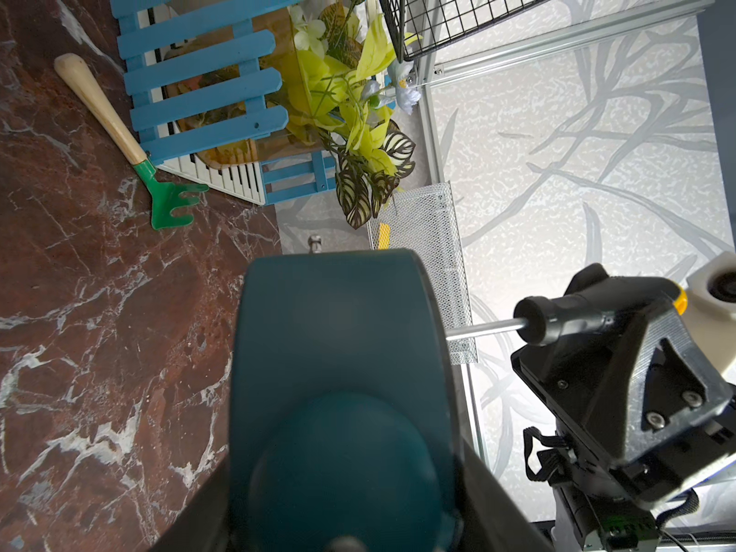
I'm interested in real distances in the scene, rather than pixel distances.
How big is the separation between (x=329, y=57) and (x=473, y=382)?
662mm

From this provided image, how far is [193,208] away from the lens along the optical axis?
40.0 cm

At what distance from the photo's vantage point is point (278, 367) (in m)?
0.073

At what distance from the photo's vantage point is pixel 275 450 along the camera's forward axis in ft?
0.210

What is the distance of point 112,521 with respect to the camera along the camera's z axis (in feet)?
0.768

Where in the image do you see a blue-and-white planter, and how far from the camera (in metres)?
(202,100), 0.309 metres

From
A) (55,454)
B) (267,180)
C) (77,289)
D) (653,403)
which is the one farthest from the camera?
(267,180)

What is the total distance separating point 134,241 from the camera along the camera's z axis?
29.7 cm

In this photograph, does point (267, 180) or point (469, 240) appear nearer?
point (267, 180)

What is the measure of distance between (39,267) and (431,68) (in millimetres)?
717

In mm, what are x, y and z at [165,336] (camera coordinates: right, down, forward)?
(-217, 61, 319)

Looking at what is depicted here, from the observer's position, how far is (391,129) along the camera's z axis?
1.380 ft

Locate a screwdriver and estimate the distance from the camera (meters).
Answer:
[578,313], 0.149 meters

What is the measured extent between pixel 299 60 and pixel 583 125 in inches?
26.42

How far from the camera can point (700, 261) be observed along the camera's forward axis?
2.281 feet

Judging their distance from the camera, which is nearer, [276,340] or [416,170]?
[276,340]

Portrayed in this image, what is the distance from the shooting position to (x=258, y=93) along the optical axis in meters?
0.306

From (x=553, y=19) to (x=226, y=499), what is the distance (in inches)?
34.80

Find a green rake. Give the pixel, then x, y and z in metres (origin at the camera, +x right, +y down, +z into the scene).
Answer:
(170,205), at (-0.226, -0.075, 0.340)

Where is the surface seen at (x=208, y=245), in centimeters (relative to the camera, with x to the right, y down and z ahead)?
(-22.6, -4.0, 42.3)
